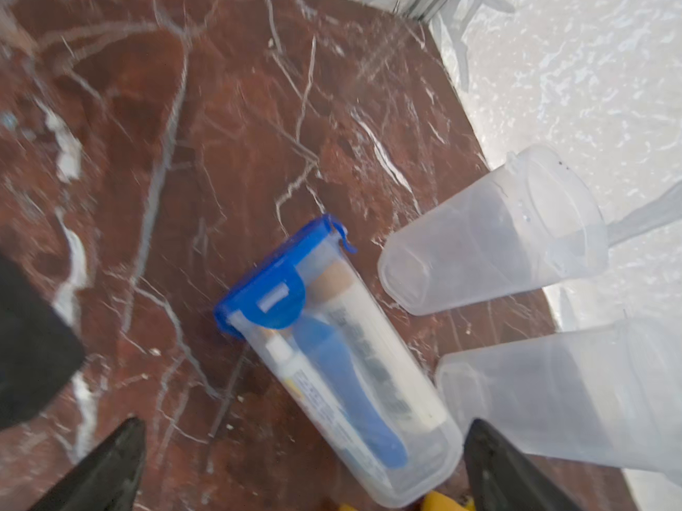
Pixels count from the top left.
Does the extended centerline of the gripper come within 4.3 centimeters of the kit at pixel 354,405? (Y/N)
N
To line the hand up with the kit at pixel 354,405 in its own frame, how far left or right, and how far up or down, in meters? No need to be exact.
The gripper should go 0.03 meters right and 0.08 meters down.
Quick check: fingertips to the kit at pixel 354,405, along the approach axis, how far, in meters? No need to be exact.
0.07 meters in the pointing direction.
